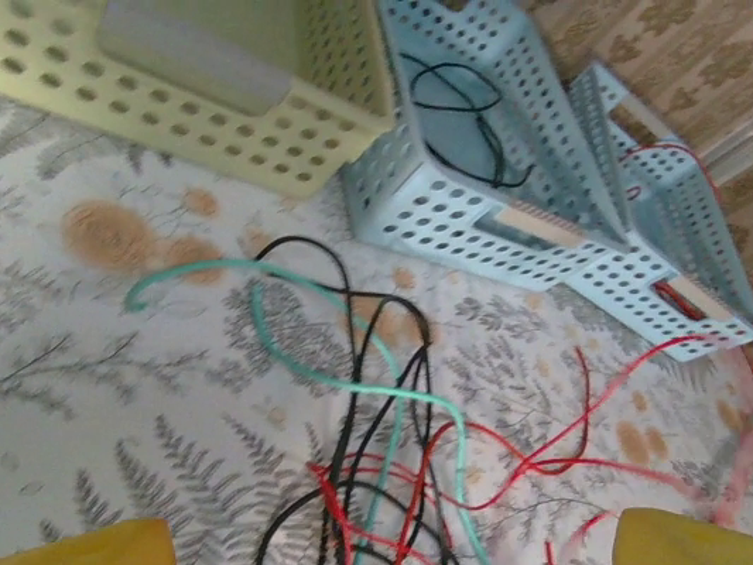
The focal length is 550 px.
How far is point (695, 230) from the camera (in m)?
0.637
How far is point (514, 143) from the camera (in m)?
0.516
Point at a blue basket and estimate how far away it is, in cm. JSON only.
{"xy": [678, 283], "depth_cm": 46.1}
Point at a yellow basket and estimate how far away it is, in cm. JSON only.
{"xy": [31, 50], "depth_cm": 23.5}
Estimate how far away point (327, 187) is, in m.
0.368
